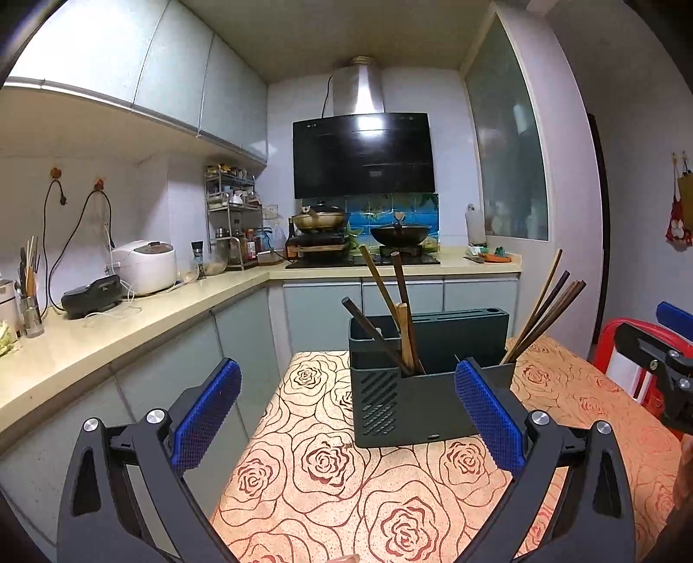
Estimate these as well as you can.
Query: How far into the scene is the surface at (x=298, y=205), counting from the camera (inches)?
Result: Looks like 65.9 inches.
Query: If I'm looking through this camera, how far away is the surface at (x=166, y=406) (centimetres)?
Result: About 52.4 centimetres from the camera.
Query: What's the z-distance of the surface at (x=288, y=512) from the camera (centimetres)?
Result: About 20.5 centimetres from the camera.
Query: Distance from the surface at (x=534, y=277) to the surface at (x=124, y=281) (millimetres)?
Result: 1652 millimetres
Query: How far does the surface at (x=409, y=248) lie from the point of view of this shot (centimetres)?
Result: Its depth is about 139.9 centimetres.
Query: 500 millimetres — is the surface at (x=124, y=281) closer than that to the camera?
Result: Nope
